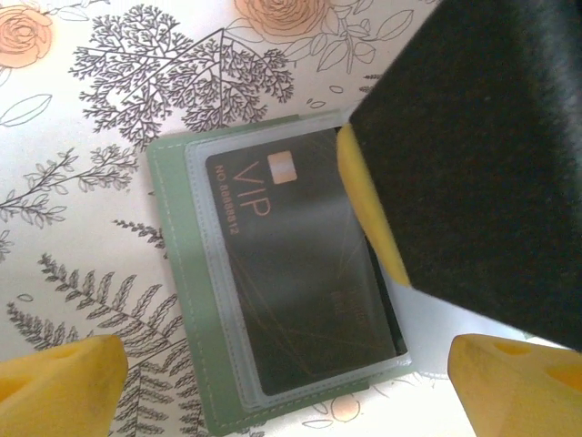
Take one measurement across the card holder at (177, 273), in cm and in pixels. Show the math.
Actual size ≈ 10.4 cm
Opposite edges: (236, 127), (320, 401)
Apparent size = √((320 - 236)² + (401 - 127)²) = 287 px
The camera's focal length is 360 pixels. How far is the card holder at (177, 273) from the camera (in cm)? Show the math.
Distance = focal length · actual size / apparent size = 360 · 10.4 / 287 = 13.0 cm
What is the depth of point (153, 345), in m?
0.127
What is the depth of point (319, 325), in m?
0.125
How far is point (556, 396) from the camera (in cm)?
6.3
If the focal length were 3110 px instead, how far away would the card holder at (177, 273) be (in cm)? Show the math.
Distance = focal length · actual size / apparent size = 3110 · 10.4 / 287 = 112.7 cm
